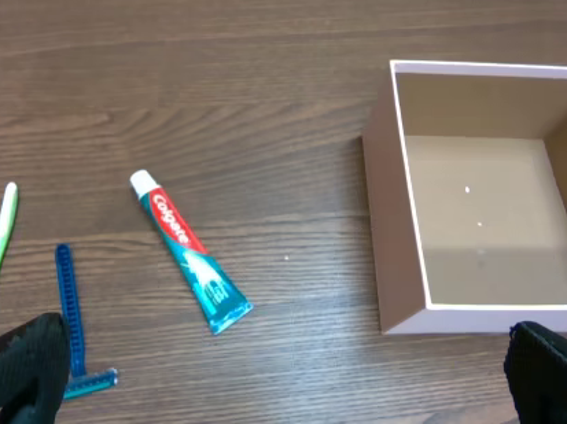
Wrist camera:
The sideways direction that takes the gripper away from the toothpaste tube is right.
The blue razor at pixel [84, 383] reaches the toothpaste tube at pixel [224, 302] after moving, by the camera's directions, 3.7 inches to the right, 2.0 inches up and 1.0 inches forward.
